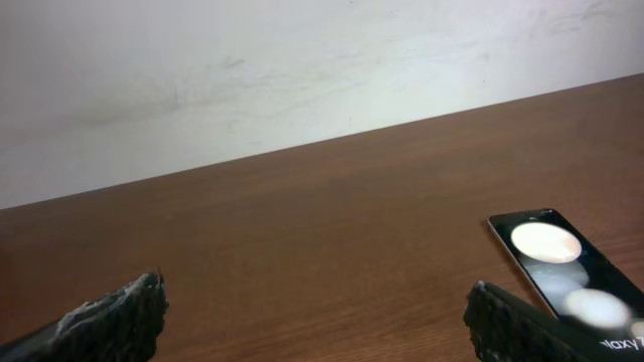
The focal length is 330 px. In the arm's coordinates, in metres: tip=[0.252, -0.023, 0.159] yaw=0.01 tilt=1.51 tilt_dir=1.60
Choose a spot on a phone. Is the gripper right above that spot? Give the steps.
Phone: pixel (589, 293)
Where the gripper would land: below the picture
Gap right in the picture ≈ 0.187 m
Gap up in the picture ≈ 0.117 m
Picture right, in the arm's axes = (cos(yaw), sin(yaw)) = (cos(0.01), sin(0.01)) = (1.000, 0.010)
Picture up, in the arm's axes = (-sin(yaw), cos(yaw)) = (-0.010, 1.000)
Move = gap right × picture right + gap up × picture up = 0.187 × (1.000, 0.010) + 0.117 × (-0.010, 1.000) = (0.186, 0.119) m
Goal = tip + move = (0.252, -0.023) + (0.186, 0.119) = (0.438, 0.096) m
Length of the move = √(0.186² + 0.119²) = 0.221 m
Lined up (within 0.02 m)? 0.221 ≥ 0.02, so no
